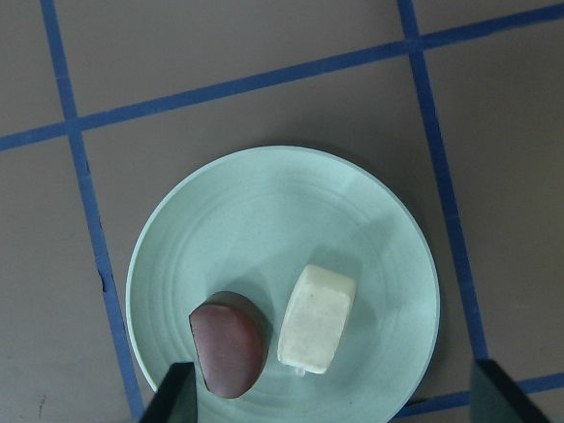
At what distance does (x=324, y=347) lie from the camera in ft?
0.786

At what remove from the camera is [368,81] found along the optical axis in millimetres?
269

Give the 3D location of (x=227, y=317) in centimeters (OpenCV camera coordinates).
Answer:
(-3.1, 6.0, 25.6)

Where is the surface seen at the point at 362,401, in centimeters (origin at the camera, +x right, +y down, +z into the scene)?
(5.0, 11.6, 27.5)

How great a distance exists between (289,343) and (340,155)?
115 mm

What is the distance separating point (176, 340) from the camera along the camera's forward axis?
0.942 feet

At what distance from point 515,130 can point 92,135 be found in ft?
0.854

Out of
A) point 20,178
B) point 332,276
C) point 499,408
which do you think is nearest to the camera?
point 499,408

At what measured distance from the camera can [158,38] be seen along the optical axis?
27.9 cm

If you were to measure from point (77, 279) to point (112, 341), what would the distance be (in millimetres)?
46

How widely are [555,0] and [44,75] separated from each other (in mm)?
315

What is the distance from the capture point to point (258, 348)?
0.844 feet

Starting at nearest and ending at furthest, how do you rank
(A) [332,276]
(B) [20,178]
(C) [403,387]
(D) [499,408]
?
(D) [499,408] < (A) [332,276] < (C) [403,387] < (B) [20,178]

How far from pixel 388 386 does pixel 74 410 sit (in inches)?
8.10

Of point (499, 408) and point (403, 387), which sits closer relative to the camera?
point (499, 408)

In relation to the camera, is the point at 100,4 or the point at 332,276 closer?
the point at 332,276

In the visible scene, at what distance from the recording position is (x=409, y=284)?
0.875ft

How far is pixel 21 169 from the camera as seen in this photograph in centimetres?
29.3

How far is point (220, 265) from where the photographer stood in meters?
0.283

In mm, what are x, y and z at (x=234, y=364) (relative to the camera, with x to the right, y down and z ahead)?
(-26, 84, 248)

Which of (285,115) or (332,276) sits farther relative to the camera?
(285,115)

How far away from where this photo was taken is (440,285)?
0.273m

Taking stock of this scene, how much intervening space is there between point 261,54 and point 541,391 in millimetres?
270
